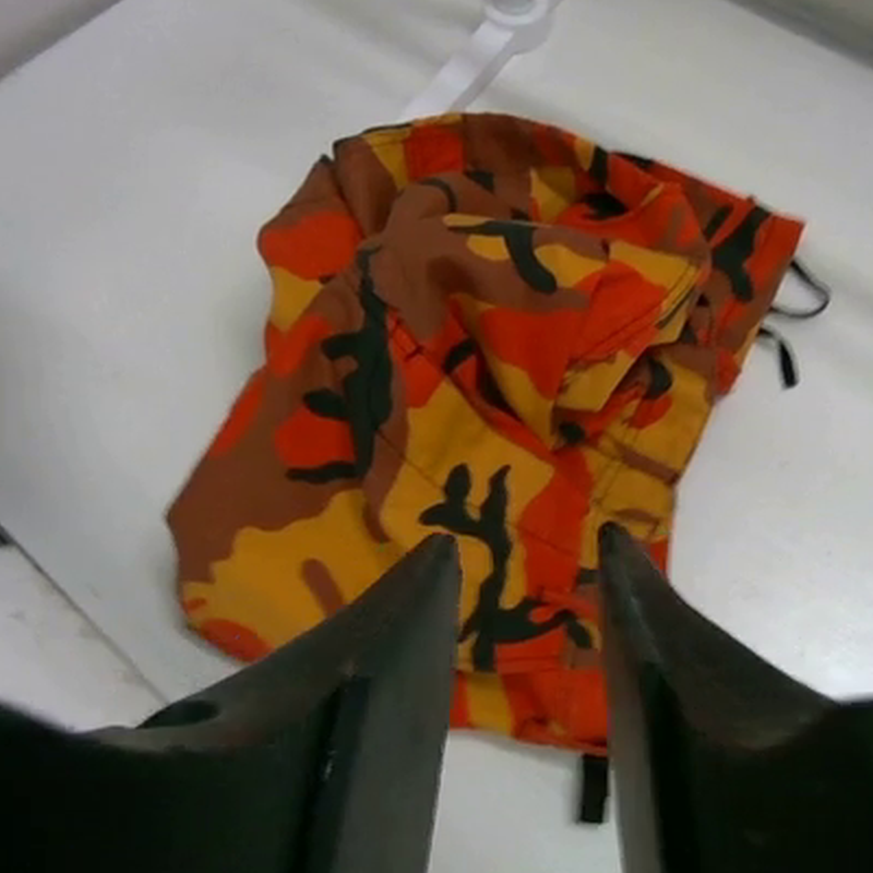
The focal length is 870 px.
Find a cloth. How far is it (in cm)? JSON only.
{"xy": [518, 311], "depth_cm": 46.4}
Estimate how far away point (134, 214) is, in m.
0.660
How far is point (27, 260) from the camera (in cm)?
64.4
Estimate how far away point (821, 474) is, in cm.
54.0
